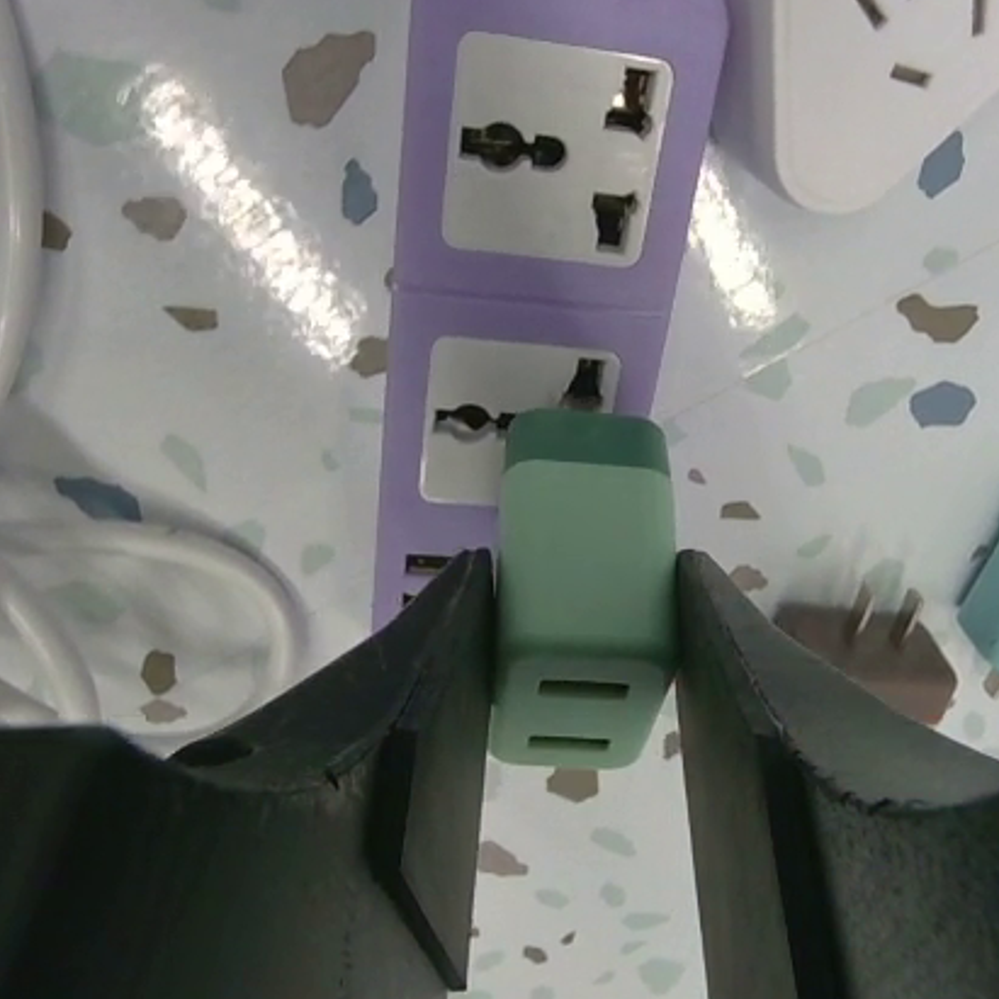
<question>If a portrait-mode effect kept the foreground crisp and blurred the background, which of the brown plug located at x=883, y=650 or the teal plug located at x=587, y=509 would end up sharper?</question>
<answer>the teal plug</answer>
<question>From this camera angle, which side of the teal plug located at x=587, y=509 should you avoid searching to find the brown plug located at x=883, y=650: right or left?</question>
<answer>left</answer>
<question>Sweeping the brown plug located at x=883, y=650 away from the teal plug located at x=587, y=509 means moving it which way in the image, right or left?</question>
<answer>right</answer>
